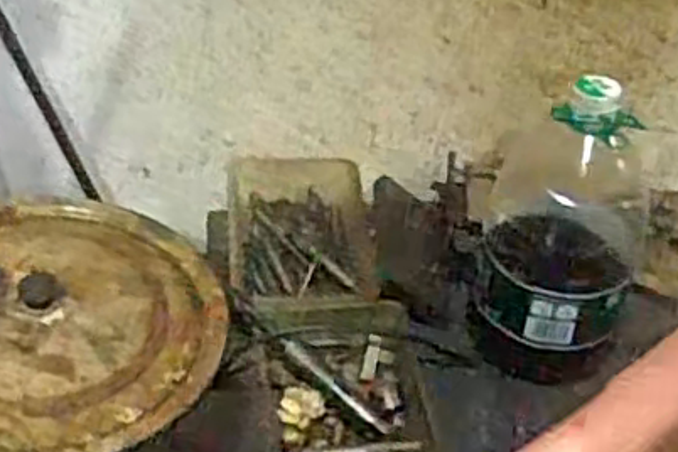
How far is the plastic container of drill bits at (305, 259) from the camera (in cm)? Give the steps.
Opposite edges: (238, 160), (399, 337)
Real span ~ 29.6 cm
Span in pixels = sqrt((399 - 238)**2 + (337 - 160)**2) = 239 px
Focal length ~ 980 px
Distance from the camera = focal length * real span / span in pixels = 980 * 29.6 / 239 = 121.4 cm
